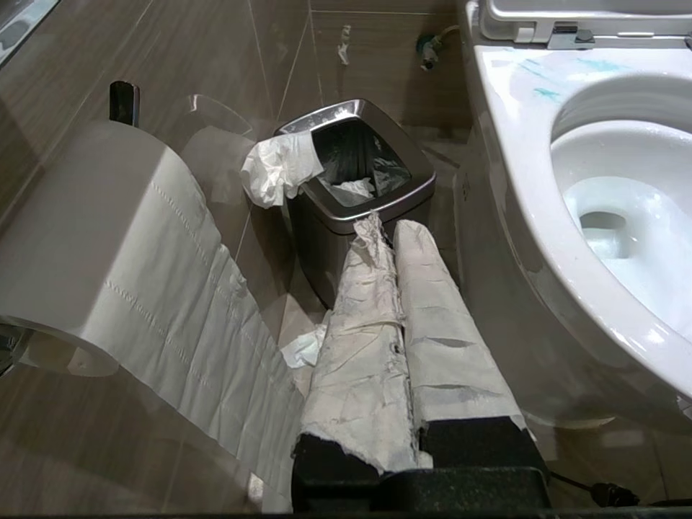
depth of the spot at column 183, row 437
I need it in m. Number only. 0.470
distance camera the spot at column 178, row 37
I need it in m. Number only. 0.408
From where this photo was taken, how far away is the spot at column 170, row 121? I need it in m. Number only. 0.406
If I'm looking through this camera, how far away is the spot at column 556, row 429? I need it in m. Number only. 0.723
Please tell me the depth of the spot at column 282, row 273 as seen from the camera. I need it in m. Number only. 0.837
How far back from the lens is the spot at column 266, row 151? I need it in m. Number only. 0.655
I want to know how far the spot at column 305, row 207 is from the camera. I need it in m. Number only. 0.648
